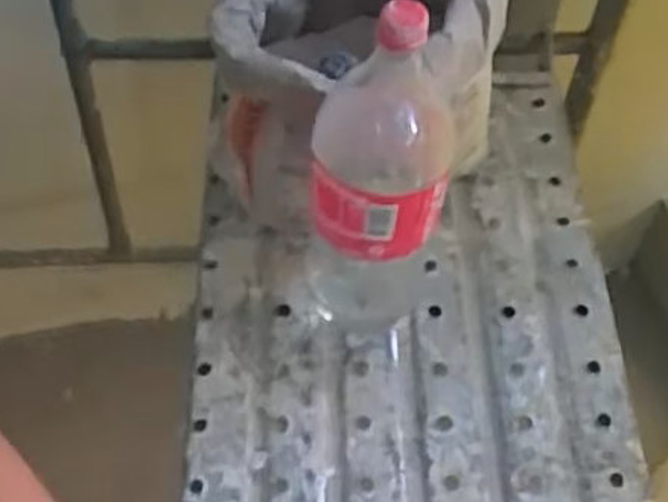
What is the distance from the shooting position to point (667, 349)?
1.67 meters

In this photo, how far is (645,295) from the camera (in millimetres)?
1703

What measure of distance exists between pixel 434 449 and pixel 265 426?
0.14 meters

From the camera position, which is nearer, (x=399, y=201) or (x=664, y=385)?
(x=399, y=201)

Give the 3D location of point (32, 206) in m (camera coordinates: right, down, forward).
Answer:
(-0.399, -0.061, 1.275)

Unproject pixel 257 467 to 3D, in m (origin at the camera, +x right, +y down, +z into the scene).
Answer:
(-0.060, 0.171, 0.768)

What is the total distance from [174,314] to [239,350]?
79.9cm

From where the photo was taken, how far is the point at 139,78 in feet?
3.41

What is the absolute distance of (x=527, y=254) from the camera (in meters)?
0.89

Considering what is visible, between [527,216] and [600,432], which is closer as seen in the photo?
[600,432]

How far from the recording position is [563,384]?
0.82 meters

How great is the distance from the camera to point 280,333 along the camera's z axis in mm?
844

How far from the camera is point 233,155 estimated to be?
34.39 inches

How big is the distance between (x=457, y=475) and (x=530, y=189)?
1.005ft

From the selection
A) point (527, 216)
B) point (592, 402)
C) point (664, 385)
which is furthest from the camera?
point (664, 385)

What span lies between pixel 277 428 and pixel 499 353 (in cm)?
20.4

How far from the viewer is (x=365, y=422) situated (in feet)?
2.61

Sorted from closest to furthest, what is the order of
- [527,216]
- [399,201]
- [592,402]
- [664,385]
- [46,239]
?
[399,201]
[592,402]
[527,216]
[46,239]
[664,385]

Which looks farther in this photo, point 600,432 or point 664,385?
point 664,385

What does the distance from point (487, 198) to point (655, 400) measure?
90.7 centimetres

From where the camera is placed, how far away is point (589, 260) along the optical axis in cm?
89.1

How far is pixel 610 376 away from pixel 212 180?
1.352 ft

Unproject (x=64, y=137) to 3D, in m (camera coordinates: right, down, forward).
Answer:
(-0.329, -0.140, 1.166)
